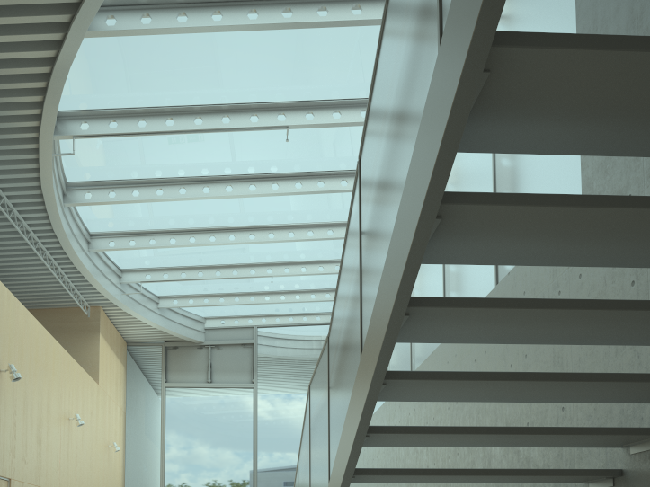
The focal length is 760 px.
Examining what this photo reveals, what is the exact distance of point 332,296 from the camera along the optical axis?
15.6 m

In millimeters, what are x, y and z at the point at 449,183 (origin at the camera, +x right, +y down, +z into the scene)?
(1293, -575, 8651)

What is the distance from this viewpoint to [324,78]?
341 inches

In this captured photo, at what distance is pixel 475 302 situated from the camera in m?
2.83

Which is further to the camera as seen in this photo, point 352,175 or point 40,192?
point 352,175

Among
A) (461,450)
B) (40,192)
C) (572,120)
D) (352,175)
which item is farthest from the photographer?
(352,175)

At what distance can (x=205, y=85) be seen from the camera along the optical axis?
8.55m

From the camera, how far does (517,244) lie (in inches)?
107

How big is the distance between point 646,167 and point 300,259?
9.65 m

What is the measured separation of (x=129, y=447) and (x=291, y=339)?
424 cm

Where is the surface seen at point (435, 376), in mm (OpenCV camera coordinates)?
(466, 542, 3210)

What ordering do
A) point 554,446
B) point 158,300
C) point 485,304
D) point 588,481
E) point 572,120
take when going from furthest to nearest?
point 158,300
point 588,481
point 554,446
point 485,304
point 572,120

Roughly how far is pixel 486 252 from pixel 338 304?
1.82 meters

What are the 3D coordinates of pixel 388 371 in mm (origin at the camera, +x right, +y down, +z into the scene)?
(269, 517, 3199)

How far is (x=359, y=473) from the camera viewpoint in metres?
3.97

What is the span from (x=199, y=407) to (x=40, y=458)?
7082mm

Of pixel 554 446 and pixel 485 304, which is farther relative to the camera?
pixel 554 446

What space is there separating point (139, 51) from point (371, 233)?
521 centimetres

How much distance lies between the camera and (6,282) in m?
12.1

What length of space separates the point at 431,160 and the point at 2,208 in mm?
7972

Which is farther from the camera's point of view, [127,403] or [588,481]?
[127,403]

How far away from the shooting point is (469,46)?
195 centimetres

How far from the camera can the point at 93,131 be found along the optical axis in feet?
28.8
